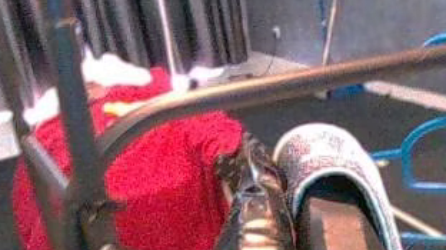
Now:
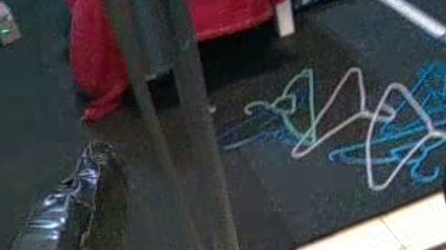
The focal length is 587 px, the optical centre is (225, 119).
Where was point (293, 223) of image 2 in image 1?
out of view
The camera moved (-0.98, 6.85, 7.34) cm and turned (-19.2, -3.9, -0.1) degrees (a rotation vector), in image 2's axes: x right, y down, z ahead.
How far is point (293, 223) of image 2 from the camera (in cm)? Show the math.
In image 1: out of view, so can't triangulate
Depth by eye: about 114.5 cm
